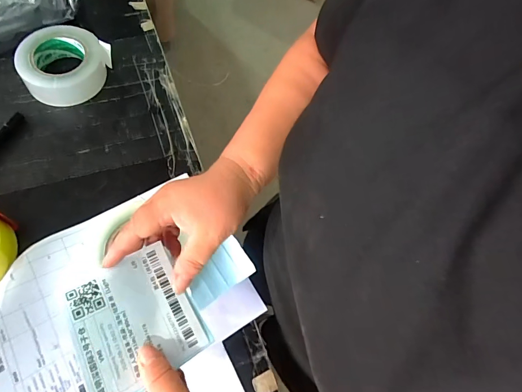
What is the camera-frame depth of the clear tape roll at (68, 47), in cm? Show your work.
Edge pixels: (14, 65), (112, 65)
Real size across the line of sight ~ 15.3 cm
Apparent size = 112 - 14 = 98 px
Focal length ~ 340 px
Distance from the camera = focal length * real size / apparent size = 340 * 15.3 / 98 = 53.1 cm
